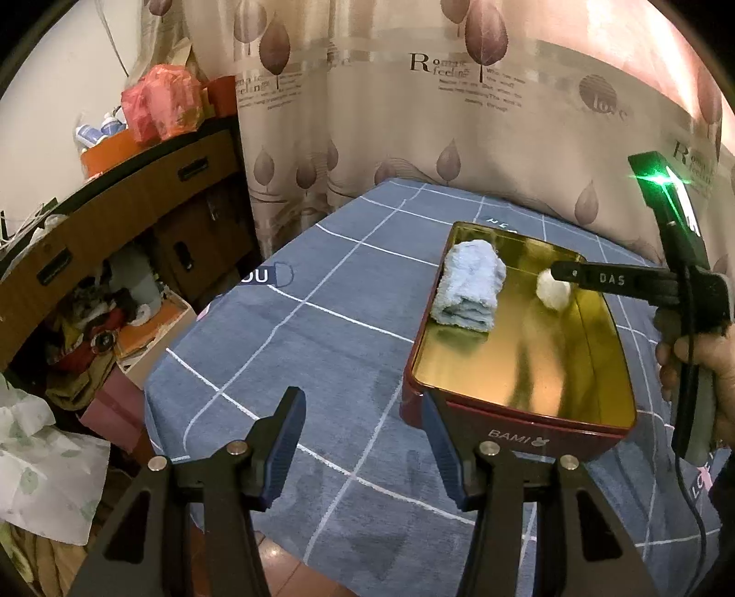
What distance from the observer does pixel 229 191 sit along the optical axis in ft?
2.246

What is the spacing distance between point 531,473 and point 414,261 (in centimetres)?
28.9

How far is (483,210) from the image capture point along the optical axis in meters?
0.446

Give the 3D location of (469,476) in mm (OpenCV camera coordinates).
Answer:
(30, 45, 65)

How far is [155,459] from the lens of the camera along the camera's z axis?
0.200 feet

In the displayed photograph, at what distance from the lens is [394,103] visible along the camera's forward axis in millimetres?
434

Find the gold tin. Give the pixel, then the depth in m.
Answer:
(528, 368), 0.212 m

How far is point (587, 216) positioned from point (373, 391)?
1.697ft

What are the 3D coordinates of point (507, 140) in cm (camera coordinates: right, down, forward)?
(26.1, -31.7, 38.4)

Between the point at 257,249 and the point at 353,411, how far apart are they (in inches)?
32.24

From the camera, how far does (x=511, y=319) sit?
0.253 m

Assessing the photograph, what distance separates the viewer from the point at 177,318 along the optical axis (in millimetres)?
660

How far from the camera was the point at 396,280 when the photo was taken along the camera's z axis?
304mm

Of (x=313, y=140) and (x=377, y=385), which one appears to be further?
(x=313, y=140)

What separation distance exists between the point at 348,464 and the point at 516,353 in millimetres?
170

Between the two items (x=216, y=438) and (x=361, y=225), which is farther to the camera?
(x=361, y=225)

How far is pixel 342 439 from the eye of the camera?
0.581 ft
